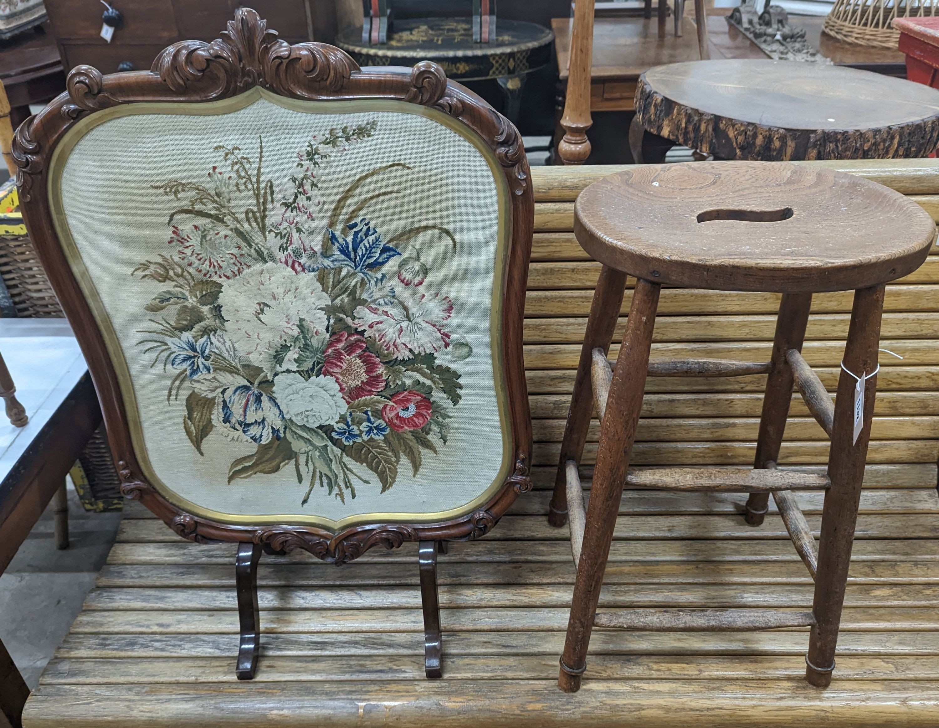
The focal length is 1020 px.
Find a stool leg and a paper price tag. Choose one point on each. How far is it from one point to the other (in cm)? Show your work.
Stool leg: pixel (608, 477), depth ≈ 104.1 cm
Paper price tag: pixel (858, 409), depth ≈ 101.7 cm
Difference in the image plane ≈ 25.7 cm
Depth difference = 104.1 − 101.7 = 2.4 cm
Straight-line distance = √(difference in the image plane² + depth difference²) = √(25.7² + 2.4²) = 25.8 cm
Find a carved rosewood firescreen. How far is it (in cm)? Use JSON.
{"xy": [295, 295], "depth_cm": 112.3}
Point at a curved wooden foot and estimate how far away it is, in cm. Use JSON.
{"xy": [248, 609], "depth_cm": 123.7}
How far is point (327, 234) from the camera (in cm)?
109.5
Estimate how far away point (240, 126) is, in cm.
103.4
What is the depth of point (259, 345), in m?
1.15
